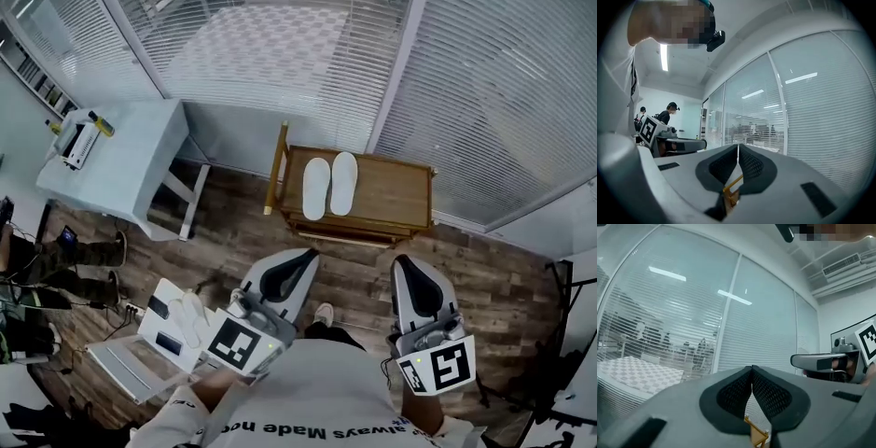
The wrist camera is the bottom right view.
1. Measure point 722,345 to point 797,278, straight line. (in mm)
It's about 1926 mm.
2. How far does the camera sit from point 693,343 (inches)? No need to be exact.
26 in.
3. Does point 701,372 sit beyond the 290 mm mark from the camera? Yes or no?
yes
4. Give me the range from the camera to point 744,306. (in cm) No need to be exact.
The depth is 84 cm.
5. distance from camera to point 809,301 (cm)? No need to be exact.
Close to 151 cm.
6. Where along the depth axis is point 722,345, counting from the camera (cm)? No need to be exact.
73 cm.
